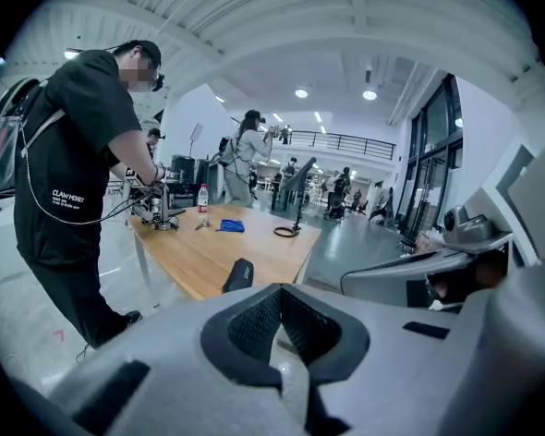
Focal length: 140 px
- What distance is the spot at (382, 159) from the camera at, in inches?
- 188.1 in
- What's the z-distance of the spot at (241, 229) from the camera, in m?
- 0.819 m
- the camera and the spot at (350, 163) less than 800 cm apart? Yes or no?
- yes
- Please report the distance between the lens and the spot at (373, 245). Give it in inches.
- 98.8 in
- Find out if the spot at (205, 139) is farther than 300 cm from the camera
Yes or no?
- yes
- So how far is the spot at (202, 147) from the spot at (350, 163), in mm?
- 5812 mm
